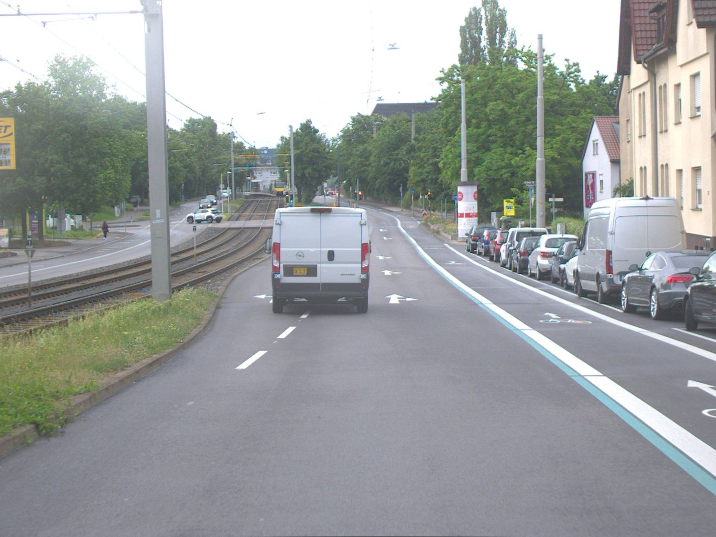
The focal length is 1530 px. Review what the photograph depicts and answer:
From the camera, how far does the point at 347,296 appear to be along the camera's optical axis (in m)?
31.1

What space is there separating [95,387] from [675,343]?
37.9ft

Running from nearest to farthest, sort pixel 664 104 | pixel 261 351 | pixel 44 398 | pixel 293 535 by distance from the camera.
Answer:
pixel 293 535, pixel 44 398, pixel 261 351, pixel 664 104

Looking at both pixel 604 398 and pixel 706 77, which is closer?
pixel 604 398

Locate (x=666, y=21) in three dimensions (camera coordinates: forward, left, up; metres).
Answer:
(63.06, -12.69, 10.12)

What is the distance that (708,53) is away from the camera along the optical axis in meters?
52.0

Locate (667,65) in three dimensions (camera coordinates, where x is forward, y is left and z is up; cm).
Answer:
(6250, -1265, 824)

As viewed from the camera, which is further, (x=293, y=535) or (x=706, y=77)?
(x=706, y=77)

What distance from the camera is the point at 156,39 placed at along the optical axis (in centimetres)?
2892

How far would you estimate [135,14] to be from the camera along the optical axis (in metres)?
29.0

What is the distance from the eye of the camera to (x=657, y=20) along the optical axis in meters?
63.2

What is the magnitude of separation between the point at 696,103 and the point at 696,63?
4038 mm

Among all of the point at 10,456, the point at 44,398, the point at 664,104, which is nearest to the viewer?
the point at 10,456

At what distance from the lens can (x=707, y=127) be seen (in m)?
53.1

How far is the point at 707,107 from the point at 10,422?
45.1 meters

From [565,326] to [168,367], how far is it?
1106 centimetres

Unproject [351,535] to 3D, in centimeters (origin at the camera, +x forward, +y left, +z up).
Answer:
(807, 4, -140)

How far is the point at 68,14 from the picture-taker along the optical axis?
2895 centimetres

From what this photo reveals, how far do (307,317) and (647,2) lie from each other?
3757 cm

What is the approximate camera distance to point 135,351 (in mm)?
19250

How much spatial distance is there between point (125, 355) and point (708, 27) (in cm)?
3844

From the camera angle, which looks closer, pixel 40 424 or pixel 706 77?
pixel 40 424

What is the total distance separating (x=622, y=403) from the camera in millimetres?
14641
